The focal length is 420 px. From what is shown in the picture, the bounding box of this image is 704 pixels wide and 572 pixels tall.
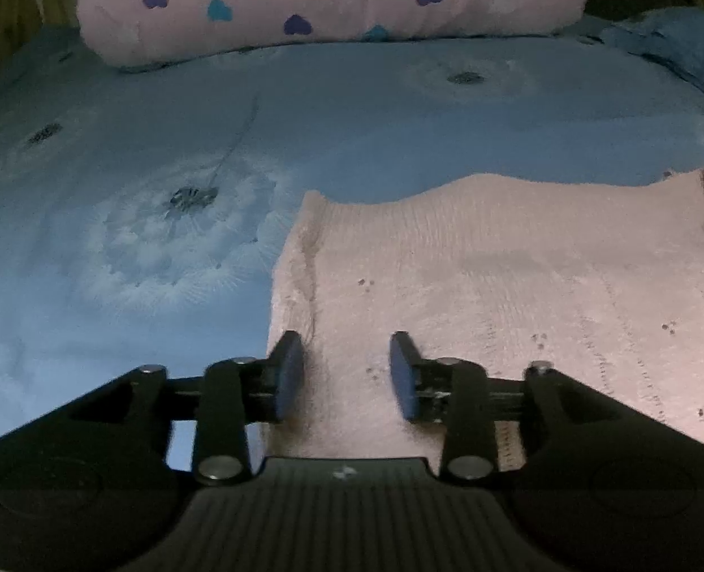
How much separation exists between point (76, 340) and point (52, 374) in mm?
28

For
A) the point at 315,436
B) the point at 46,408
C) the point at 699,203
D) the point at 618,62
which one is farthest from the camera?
the point at 618,62

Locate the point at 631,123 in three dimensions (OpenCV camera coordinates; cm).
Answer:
(31.0, -17.0, 36.5)

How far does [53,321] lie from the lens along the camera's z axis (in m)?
0.238

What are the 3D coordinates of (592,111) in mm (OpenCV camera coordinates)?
(273, -190, 391)

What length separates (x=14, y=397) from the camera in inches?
7.75

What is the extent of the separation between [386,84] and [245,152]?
20.5 centimetres

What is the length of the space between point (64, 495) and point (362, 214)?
0.230 metres

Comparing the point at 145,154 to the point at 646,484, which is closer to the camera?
the point at 646,484

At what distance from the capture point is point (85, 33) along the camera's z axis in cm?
51.6

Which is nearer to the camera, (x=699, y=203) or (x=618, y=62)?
(x=699, y=203)

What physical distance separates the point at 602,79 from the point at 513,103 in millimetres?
194

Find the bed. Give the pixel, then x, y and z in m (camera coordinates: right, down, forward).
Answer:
(65, 284), at (-0.211, 0.004, 0.261)

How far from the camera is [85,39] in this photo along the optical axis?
1.735ft

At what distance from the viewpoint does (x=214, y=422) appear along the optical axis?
0.259ft

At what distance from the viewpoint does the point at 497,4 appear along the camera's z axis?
1.696ft

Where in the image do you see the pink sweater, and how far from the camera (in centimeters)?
[517, 296], 19.6 centimeters

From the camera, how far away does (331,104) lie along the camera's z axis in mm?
425

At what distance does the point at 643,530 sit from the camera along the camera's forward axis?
0.041m
